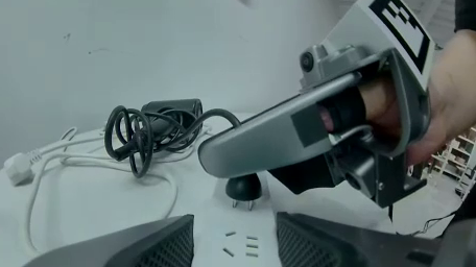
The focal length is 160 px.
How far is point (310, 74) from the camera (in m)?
0.133
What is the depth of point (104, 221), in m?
0.113
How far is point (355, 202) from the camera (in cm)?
17.5
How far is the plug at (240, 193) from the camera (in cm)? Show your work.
Real size ≈ 2.6 cm
Endpoints: (228, 196), (261, 189)
Size in the image = √((261 − 228)² + (196 − 189)²) = 34 px
Distance = focal length × real size / size in the image = 160 × 2.6 / 34 = 12.2 cm
